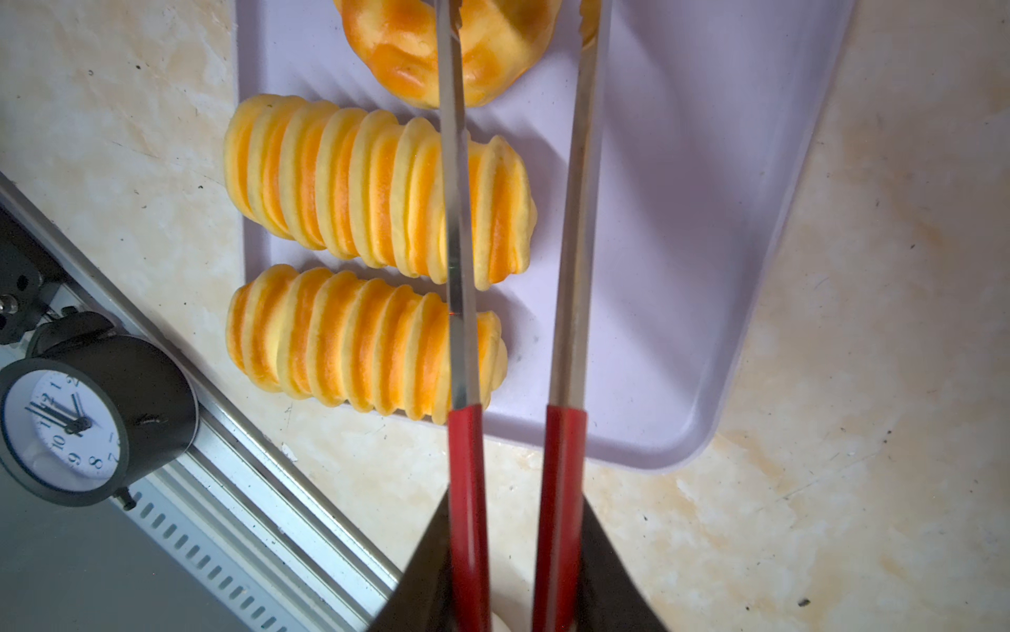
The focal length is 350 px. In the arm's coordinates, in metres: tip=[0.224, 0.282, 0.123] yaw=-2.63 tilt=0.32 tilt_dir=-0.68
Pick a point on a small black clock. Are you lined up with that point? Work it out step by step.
Small black clock: pixel (96, 398)
Where the gripper would land: (531, 367)
Offset right in the image ≈ -0.250 m
Offset up in the image ≈ -0.016 m
Image right, in the arm's axes = (cos(yaw), sin(yaw)) = (cos(-2.63), sin(-2.63)) = (-0.872, -0.490)
Image up, in the arm's axes = (-sin(yaw), cos(yaw)) = (0.490, -0.872)
Move = offset right × image right + offset up × image up = -0.250 × (-0.872, -0.490) + (-0.016) × (0.490, -0.872) = (0.210, 0.136) m
Goal = tip + move = (0.224, 0.282) + (0.210, 0.136) = (0.434, 0.418) m
Length of the move = √(0.210² + 0.136²) = 0.250 m
Lined up (within 0.02 m)? 0.250 ≥ 0.02, so no
